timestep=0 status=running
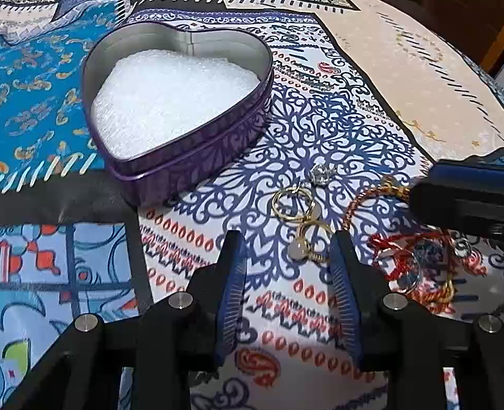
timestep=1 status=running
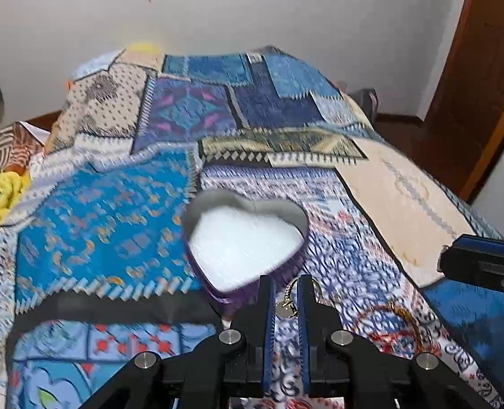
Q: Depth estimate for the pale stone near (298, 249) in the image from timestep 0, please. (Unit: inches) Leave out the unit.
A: 5.1
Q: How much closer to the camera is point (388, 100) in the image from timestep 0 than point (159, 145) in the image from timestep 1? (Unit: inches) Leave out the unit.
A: 8.5
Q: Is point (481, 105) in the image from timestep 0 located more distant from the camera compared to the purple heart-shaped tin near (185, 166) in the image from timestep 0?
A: Yes
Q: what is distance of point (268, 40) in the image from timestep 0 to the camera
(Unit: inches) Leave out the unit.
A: 8.6
